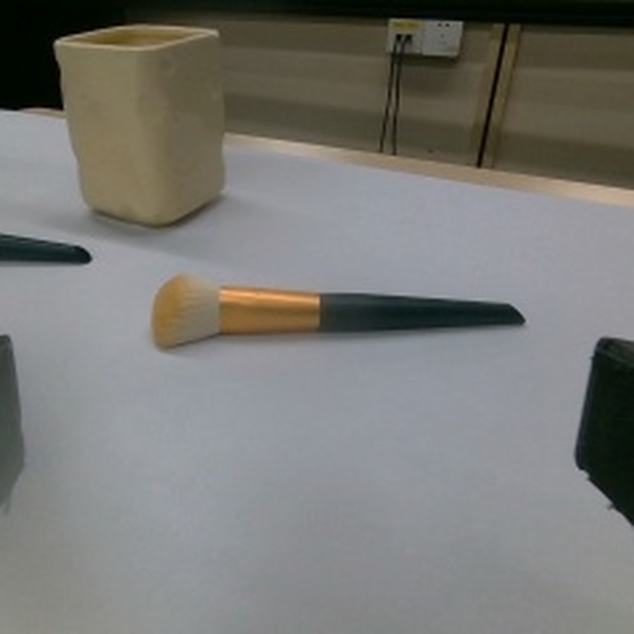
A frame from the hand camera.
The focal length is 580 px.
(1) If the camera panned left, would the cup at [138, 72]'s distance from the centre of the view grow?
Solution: No
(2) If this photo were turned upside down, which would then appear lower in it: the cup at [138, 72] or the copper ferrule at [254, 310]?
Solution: The cup
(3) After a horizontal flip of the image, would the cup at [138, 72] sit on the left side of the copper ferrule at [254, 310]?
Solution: No
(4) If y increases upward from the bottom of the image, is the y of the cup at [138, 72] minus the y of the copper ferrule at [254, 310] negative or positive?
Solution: Positive
